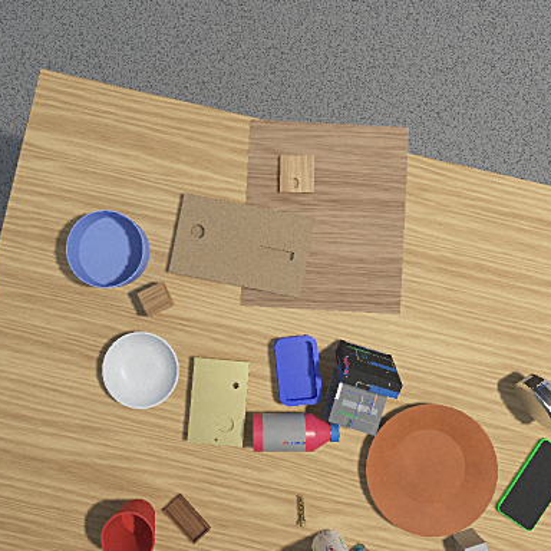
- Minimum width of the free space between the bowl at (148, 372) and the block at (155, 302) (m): 0.025
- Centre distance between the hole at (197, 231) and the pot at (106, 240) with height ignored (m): 0.143
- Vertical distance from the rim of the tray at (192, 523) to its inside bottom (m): 0.008
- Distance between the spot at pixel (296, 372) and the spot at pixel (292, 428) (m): 0.092
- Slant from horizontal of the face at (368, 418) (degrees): 0
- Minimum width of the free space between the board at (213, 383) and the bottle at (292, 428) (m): 0.012
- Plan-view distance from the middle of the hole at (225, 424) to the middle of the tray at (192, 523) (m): 0.169
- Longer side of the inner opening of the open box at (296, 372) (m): 0.093
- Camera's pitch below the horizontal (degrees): 86
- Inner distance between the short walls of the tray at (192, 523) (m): 0.068
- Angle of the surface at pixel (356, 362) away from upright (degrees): 21
